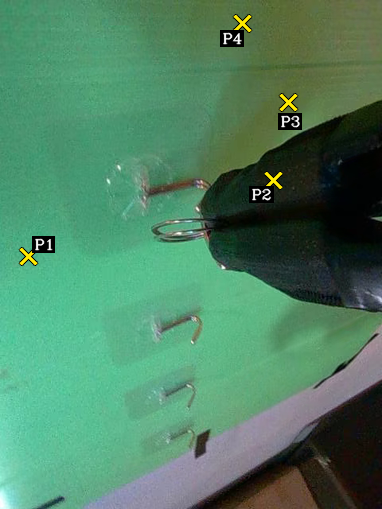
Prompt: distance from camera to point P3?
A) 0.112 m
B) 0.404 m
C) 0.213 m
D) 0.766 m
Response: A) 0.112 m

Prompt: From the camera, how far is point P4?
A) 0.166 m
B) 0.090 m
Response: B) 0.090 m

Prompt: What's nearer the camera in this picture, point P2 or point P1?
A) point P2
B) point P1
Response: A) point P2

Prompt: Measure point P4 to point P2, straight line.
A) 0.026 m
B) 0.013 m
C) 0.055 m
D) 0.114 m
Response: C) 0.055 m

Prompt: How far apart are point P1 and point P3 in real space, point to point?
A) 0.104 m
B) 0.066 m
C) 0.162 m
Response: A) 0.104 m

